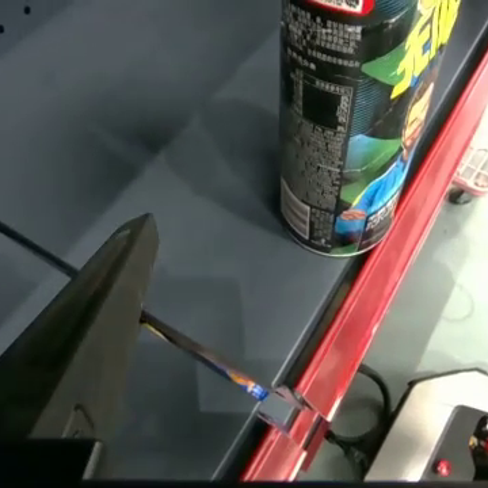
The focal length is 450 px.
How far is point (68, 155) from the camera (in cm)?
28.5
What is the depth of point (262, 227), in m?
0.263
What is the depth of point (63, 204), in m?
0.268
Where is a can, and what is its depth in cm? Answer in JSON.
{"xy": [363, 46], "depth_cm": 14.1}
